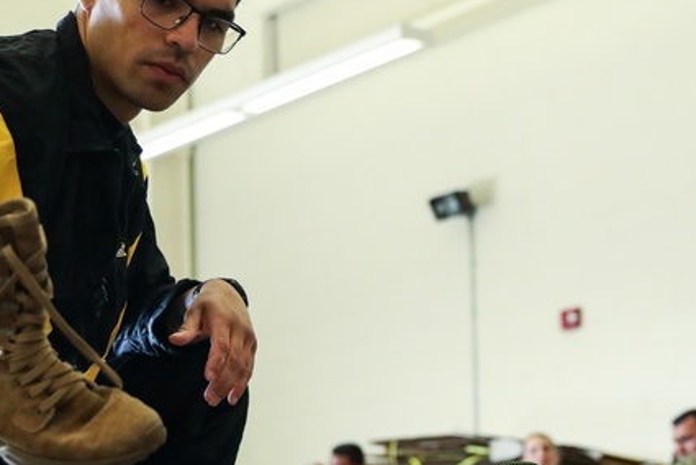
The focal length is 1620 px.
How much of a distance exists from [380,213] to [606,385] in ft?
6.54

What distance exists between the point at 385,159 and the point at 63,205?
6.97 meters

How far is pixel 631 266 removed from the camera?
7.78 metres

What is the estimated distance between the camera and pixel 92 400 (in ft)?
6.33

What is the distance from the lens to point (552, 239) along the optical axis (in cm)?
822

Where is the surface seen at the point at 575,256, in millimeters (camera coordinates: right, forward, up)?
(1142, 8102, -118)

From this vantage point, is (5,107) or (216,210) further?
(216,210)

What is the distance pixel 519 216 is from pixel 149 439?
21.5ft

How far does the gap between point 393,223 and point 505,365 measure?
1.23 meters

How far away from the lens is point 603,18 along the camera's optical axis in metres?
8.10

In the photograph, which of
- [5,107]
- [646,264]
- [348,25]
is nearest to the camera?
[5,107]

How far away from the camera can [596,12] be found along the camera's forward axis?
26.7 feet

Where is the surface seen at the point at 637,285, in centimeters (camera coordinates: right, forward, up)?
(139, 773, -25)

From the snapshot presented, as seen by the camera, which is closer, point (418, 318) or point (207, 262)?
point (418, 318)

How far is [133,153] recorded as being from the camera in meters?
2.57

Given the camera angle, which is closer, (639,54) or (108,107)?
(108,107)

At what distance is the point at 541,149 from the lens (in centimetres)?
837

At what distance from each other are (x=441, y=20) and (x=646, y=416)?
257 centimetres

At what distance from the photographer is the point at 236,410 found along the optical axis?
8.31 ft

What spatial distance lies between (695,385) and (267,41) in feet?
13.3

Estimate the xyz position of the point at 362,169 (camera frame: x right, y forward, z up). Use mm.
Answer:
(88, 9445, 364)

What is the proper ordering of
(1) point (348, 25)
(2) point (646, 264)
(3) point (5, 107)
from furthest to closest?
(1) point (348, 25), (2) point (646, 264), (3) point (5, 107)

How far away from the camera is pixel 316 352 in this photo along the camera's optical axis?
9618 millimetres
